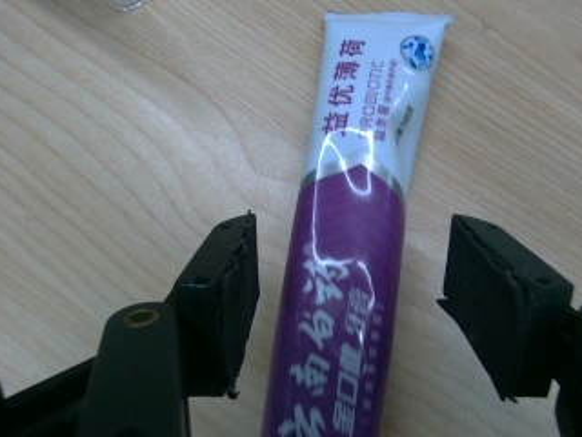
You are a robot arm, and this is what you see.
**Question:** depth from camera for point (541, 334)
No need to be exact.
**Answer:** 7 cm

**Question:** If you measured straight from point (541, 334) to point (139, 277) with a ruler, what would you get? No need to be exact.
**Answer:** 12 cm

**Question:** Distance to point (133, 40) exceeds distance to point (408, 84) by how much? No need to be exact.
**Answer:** 3 cm

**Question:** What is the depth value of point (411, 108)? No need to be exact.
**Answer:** 13 cm

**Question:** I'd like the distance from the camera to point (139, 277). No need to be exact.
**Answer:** 14 cm

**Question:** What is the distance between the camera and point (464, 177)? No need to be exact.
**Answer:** 13 cm

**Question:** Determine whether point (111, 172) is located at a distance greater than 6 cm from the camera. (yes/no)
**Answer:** yes

